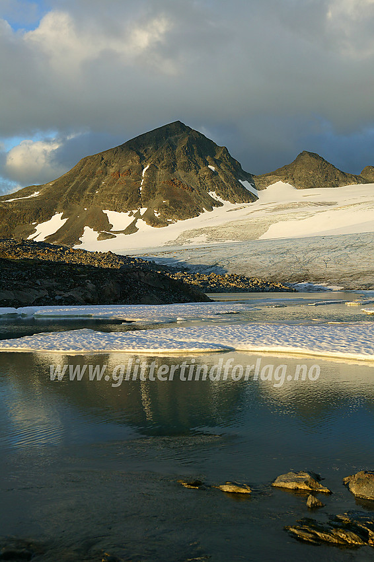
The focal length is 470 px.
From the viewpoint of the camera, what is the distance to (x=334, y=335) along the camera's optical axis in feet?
49.4

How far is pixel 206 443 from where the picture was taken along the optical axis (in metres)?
6.27

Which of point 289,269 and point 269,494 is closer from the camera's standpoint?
point 269,494

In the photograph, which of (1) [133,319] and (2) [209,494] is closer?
(2) [209,494]

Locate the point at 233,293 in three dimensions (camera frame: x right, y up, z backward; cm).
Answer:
(466, -122, -4653)

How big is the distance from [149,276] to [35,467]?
97.7ft

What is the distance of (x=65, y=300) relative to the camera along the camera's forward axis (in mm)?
30469

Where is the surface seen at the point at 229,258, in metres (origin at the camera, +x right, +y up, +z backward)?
(5.52, 2.87, -60.28)

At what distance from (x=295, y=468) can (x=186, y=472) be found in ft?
4.12

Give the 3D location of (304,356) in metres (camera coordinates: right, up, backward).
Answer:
(3.13, -2.02, -12.41)

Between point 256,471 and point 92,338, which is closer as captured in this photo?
point 256,471

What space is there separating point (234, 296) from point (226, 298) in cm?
293

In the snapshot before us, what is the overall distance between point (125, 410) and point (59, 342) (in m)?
7.46

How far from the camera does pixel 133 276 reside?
34.6m

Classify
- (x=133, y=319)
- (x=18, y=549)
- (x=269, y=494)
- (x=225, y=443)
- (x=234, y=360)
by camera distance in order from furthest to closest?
(x=133, y=319), (x=234, y=360), (x=225, y=443), (x=269, y=494), (x=18, y=549)

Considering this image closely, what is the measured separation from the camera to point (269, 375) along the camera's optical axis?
1033 centimetres

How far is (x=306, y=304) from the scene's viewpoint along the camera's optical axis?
1217 inches

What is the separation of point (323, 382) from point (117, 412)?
434cm

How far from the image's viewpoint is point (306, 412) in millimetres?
7617

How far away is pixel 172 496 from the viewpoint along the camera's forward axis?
4.65 m

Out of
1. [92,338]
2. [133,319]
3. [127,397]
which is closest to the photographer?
[127,397]

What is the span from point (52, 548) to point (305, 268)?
170 ft

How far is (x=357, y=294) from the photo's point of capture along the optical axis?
1598 inches
